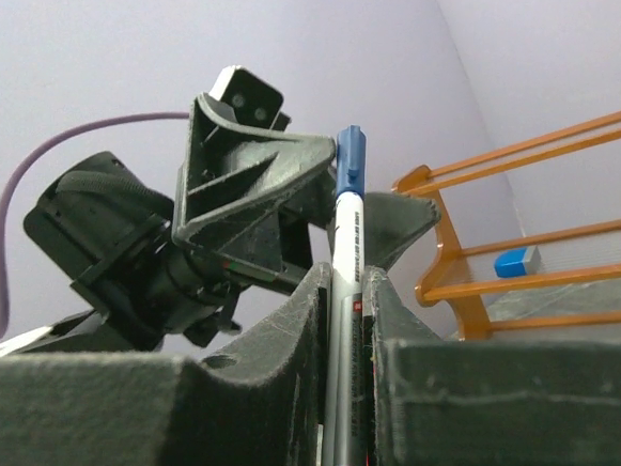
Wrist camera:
Which object lies further away from the lens, the point at (114, 438) or the point at (129, 314)? The point at (129, 314).
Which object lies further away from the lens, the point at (320, 300) or the point at (255, 181)? The point at (255, 181).
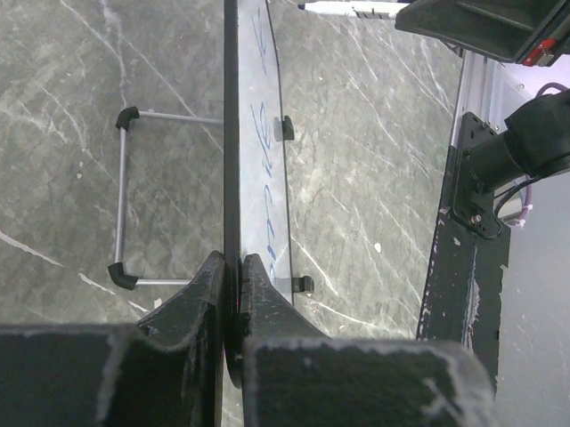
Which object lies further away from the lens, the point at (537, 370) or the point at (4, 132)? The point at (537, 370).
Which object lies further away from the lens, the point at (518, 178) or the point at (6, 114)? The point at (518, 178).
